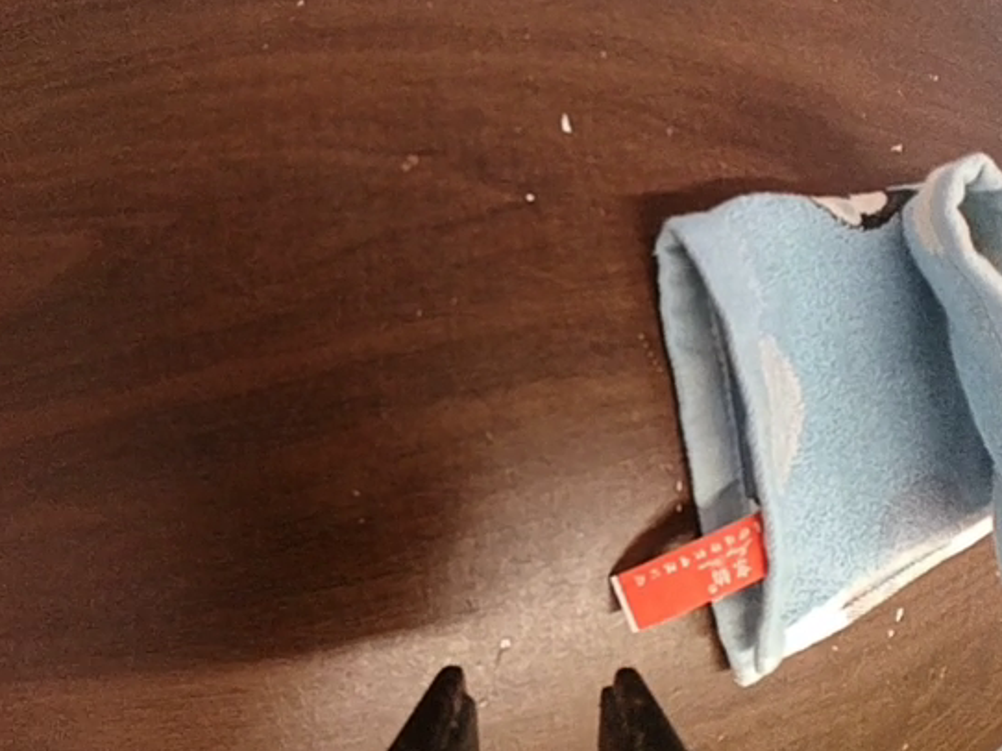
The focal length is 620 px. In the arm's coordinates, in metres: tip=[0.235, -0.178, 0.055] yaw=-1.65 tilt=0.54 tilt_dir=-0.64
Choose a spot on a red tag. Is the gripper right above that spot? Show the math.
Red tag: pixel (723, 563)
Going straight down, the gripper lands at: (476, 604)
Offset right in the image ≈ 0.058 m
Offset up in the image ≈ 0.009 m
Image right, in the arm's axes = (cos(yaw), sin(yaw)) = (cos(-1.65), sin(-1.65)) = (-0.079, -0.997)
Image up, in the arm's axes = (-sin(yaw), cos(yaw)) = (0.997, -0.079)
Move = offset right · image right + offset up · image up = 0.058 · (-0.079, -0.997) + 0.009 · (0.997, -0.079) = (0.004, -0.059) m
New position = tip + move = (0.235, -0.178) + (0.004, -0.059) = (0.239, -0.237) m
Distance to move = √(0.004² + (-0.059)²) = 0.059 m
Lined up (within 0.02 m)? 0.059 ≥ 0.02, so no
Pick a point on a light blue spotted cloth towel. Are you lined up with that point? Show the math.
Light blue spotted cloth towel: pixel (888, 356)
Going straight down, the gripper lands at: (476, 604)
Offset right in the image ≈ 0.117 m
Offset up in the image ≈ 0.060 m
Image right, in the arm's axes = (cos(yaw), sin(yaw)) = (cos(-1.65), sin(-1.65)) = (-0.079, -0.997)
Image up, in the arm's axes = (-sin(yaw), cos(yaw)) = (0.997, -0.079)
Move = offset right · image right + offset up · image up = 0.117 · (-0.079, -0.997) + 0.060 · (0.997, -0.079) = (0.051, -0.121) m
New position = tip + move = (0.235, -0.178) + (0.051, -0.121) = (0.286, -0.299) m
Distance to move = √(0.051² + (-0.121)²) = 0.131 m
Lined up (within 0.02 m)? 0.131 ≥ 0.02, so no
